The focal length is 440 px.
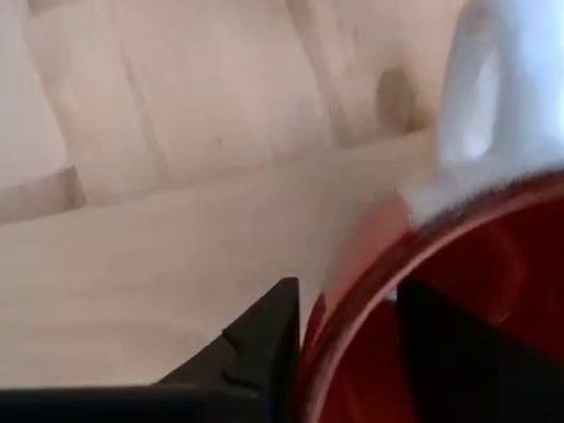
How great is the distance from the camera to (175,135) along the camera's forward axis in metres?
0.210

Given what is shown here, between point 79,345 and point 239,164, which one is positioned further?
point 239,164

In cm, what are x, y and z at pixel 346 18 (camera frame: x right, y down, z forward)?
(2.8, -8.4, 19.2)

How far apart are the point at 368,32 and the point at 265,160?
72 millimetres

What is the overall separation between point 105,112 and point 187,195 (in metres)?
0.078

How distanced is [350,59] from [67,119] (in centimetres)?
13.5

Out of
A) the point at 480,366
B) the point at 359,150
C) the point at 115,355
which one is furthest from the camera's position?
the point at 115,355

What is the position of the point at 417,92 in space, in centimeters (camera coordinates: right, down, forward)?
(6.0, -5.3, 19.2)

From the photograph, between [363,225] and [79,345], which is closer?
[363,225]

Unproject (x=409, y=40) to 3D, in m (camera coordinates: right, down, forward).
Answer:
(0.055, -0.074, 0.189)

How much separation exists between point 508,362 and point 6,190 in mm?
237

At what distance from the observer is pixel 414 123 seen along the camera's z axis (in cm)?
19.4

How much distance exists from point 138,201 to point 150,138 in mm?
52

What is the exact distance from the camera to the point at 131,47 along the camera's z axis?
20.7 cm

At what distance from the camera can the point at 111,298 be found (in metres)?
0.177

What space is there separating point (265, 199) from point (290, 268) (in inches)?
1.06

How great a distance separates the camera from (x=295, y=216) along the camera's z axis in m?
0.162

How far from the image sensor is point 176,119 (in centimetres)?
20.9

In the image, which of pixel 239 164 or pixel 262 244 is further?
pixel 239 164

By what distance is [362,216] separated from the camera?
0.158m

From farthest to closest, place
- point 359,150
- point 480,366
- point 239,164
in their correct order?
point 239,164 → point 359,150 → point 480,366

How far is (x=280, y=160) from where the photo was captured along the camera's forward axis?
20.4 cm

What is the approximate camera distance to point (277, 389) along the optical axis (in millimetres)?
68
